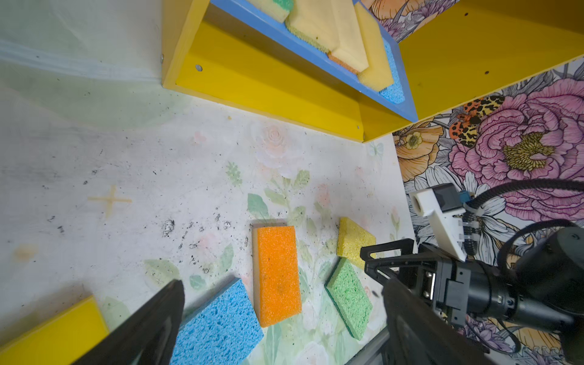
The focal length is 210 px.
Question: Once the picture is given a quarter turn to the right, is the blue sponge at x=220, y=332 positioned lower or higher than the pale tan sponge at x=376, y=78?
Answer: Higher.

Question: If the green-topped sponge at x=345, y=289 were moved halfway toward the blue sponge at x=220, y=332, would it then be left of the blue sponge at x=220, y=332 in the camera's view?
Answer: No.

